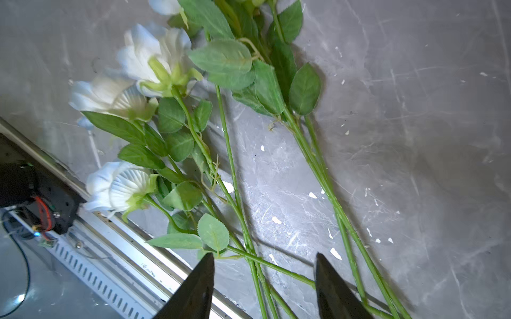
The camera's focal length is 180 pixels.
Is the green stem at (309, 124) positioned less than 60 mm from the arm's fingertips?
A) No
B) Yes
A
Question for the scene: gripper goes 69 mm ahead in its facing direction — is the pale blue-white rose at (110, 95) still beyond it?
A) Yes
B) No
A
Q: lateral offset of the pale blue-white rose at (110, 95) from the end effector's fingertips.
A) right: 164 mm
B) left: 164 mm
B
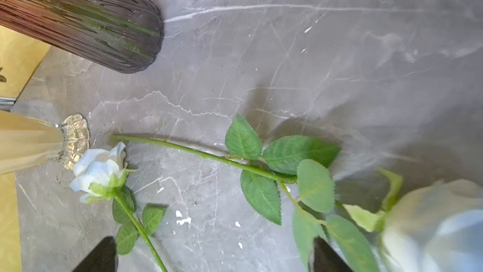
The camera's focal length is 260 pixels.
Is the green stem at (118, 198) positioned less than 200 mm from the arm's fingertips?
A) Yes
B) No
B
Q: lateral offset of the pale blue-white rose at (100, 170) from the end effector's fingertips.
A) right: 142 mm
B) left: 142 mm
B
